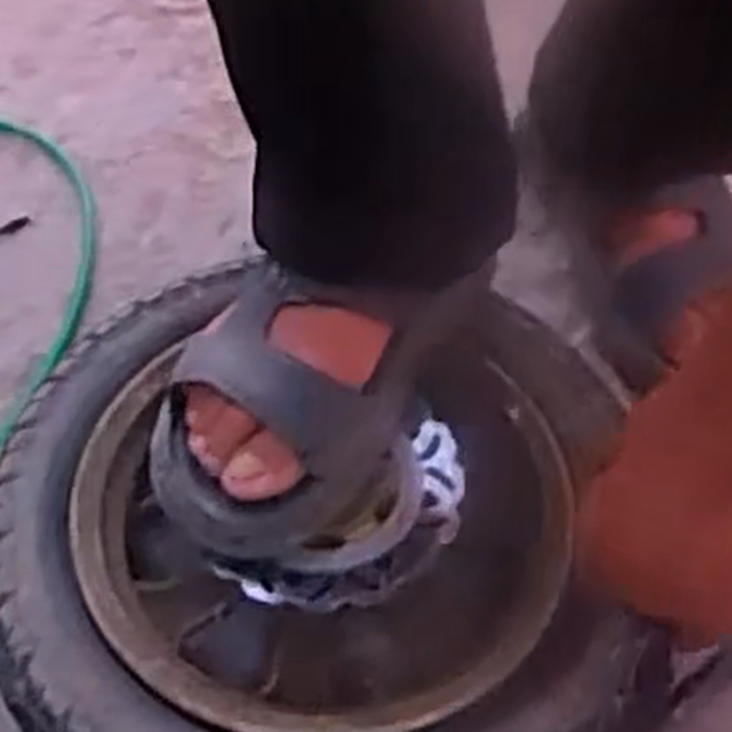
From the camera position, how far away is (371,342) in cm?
64.7

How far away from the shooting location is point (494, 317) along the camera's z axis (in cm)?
75.5

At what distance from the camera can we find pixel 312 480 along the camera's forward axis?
61.6 cm

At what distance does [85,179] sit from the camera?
2.899 ft

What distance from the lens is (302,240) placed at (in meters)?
0.66

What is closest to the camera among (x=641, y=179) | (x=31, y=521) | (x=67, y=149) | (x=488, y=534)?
(x=31, y=521)

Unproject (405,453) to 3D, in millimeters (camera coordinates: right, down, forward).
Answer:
(21, 48, 664)

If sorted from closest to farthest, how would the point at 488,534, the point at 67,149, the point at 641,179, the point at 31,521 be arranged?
the point at 31,521 < the point at 488,534 < the point at 641,179 < the point at 67,149

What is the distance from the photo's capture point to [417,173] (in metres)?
0.69

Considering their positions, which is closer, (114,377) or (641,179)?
(114,377)

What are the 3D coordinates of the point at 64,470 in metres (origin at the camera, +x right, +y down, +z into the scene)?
(-0.169, 0.059, 0.672)

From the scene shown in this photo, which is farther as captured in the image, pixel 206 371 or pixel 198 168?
pixel 198 168

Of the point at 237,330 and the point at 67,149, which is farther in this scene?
the point at 67,149

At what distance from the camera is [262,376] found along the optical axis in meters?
0.63

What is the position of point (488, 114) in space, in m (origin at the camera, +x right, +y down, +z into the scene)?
(0.070, -0.144, 0.699)

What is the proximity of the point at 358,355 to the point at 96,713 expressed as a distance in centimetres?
22.4

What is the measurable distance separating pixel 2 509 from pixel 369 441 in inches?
7.98

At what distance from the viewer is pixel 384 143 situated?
673 mm

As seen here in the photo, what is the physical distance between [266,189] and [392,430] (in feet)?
0.52

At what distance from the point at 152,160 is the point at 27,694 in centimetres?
44.2

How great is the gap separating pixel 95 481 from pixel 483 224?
0.27 meters

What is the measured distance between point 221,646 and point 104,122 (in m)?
0.45

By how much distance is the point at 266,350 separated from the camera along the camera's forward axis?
63.8cm
